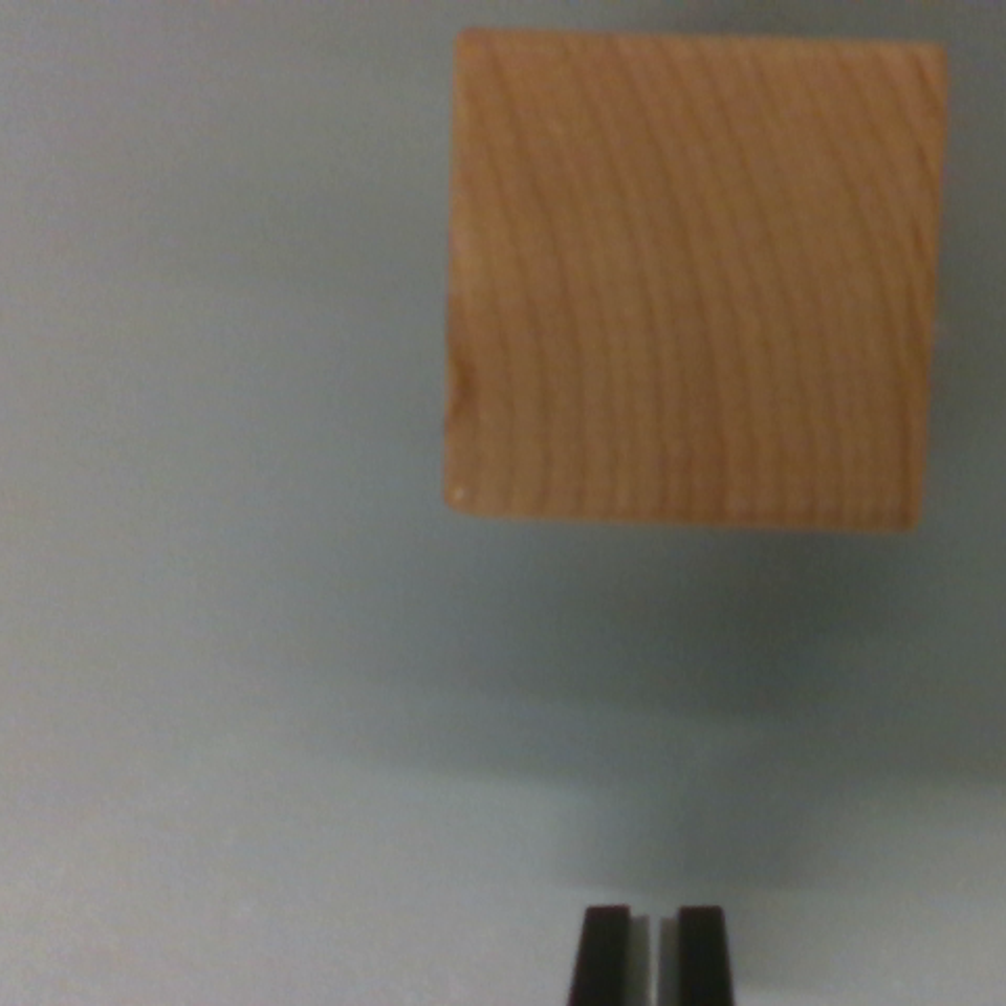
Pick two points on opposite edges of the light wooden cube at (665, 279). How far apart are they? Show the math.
Real size: about 4.4 cm
Edges: (448, 272), (936, 288)
Apparent size = sqrt((936 - 448)^2 + (288 - 272)^2) = 488 px
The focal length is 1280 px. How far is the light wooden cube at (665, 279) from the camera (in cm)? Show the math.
Distance from the camera = focal length * real size / apparent size = 1280 * 4.4 / 488 = 11.5 cm
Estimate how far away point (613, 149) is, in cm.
11.4
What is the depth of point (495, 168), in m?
0.114
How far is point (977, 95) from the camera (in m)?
0.155
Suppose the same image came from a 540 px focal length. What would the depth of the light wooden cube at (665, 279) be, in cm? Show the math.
Distance from the camera = focal length * real size / apparent size = 540 * 4.4 / 488 = 4.9 cm
